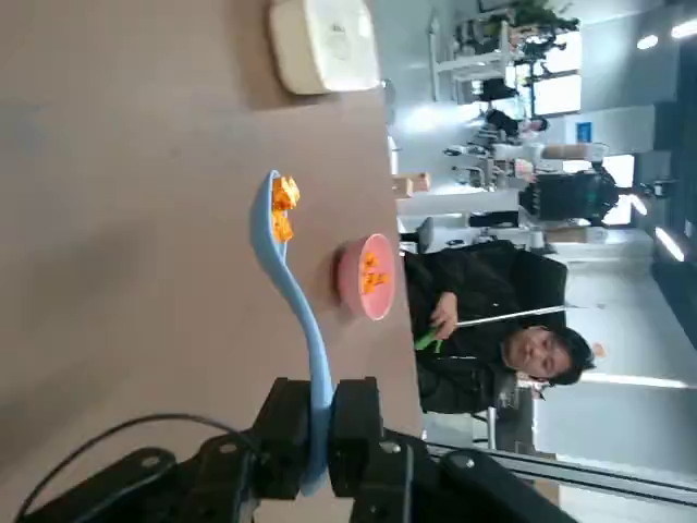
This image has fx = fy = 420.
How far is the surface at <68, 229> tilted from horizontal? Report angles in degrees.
roughly 0 deg
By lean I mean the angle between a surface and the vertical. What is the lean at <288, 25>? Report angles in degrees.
roughly 7 deg
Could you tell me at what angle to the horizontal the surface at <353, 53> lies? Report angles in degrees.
roughly 2 deg
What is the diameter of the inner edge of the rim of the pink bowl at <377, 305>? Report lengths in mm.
roughly 128 millimetres
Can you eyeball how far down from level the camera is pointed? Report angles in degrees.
roughly 25 deg
